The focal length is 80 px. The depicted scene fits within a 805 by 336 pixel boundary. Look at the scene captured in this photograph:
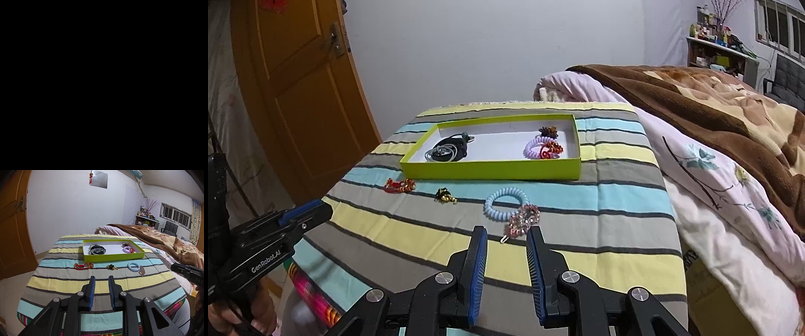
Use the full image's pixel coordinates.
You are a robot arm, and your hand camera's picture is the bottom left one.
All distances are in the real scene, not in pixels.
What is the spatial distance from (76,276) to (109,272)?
109 millimetres

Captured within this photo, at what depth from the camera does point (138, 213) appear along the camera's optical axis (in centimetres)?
219.1

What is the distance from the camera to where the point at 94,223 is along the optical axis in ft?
4.938

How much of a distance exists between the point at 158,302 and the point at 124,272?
157mm

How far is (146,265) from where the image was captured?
0.312 metres

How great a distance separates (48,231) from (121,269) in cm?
125.0

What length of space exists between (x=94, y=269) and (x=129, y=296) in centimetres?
20.7

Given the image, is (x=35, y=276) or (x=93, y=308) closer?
(x=93, y=308)

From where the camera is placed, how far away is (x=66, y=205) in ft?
3.347

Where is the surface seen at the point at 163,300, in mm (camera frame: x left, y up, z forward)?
(-190, -142, 156)

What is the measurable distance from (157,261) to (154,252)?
0.245m

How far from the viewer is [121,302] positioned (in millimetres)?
66

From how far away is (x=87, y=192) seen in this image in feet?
3.600

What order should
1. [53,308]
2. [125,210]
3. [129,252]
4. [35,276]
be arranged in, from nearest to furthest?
[53,308]
[35,276]
[129,252]
[125,210]

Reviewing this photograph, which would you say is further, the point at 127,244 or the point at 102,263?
the point at 127,244

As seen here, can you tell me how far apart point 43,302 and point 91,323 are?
0.128 m

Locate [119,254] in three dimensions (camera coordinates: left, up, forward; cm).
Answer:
(-6.7, -0.4, 30.5)

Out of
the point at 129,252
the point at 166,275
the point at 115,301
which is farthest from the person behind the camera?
the point at 129,252

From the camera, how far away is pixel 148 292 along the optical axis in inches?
7.60

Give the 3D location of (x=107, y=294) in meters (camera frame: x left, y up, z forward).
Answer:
(-0.015, -0.107, 0.189)

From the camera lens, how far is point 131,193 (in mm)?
1677

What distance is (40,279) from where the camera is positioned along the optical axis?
196 mm

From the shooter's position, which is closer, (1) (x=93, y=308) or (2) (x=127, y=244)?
(1) (x=93, y=308)
